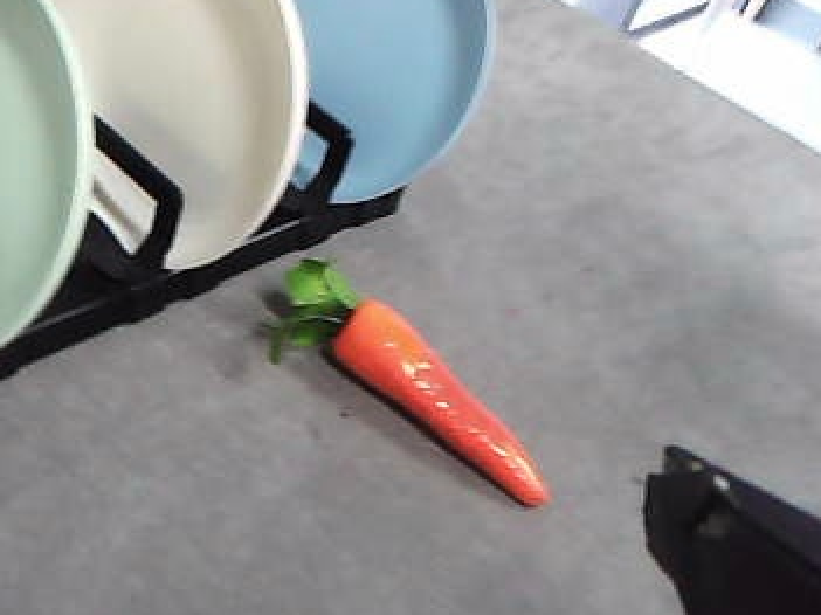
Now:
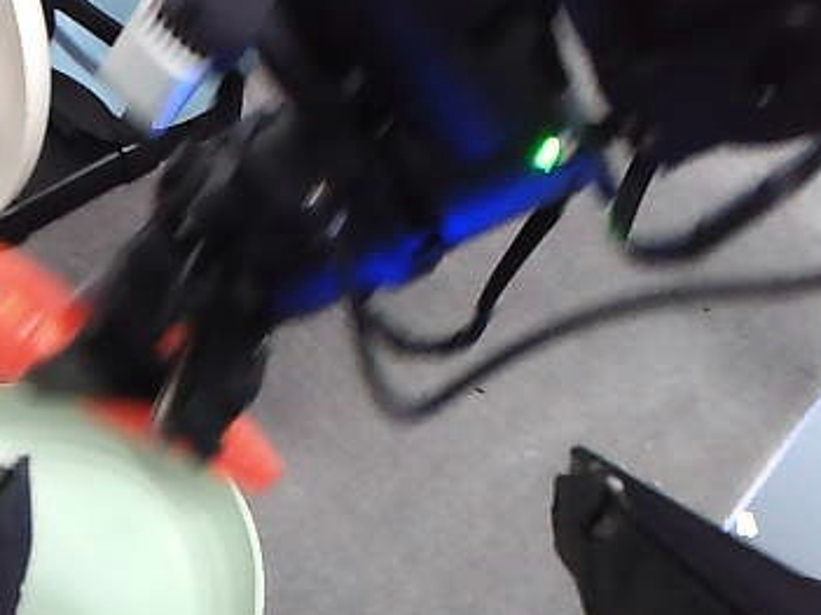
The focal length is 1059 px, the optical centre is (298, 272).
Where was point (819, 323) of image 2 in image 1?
out of view
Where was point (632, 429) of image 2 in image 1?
hidden
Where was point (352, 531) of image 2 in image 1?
[535, 595]
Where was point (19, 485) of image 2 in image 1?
on the gripper
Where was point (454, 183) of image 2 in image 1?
moved
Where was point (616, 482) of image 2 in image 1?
on the gripper
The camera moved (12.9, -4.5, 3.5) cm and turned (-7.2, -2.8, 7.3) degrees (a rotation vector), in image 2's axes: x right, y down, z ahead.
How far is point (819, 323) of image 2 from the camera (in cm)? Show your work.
In image 1: out of view, so can't triangulate
Estimated depth ≈ 60.8 cm
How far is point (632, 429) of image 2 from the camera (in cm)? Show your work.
In image 1: hidden, so can't triangulate
Estimated depth ≈ 54.1 cm
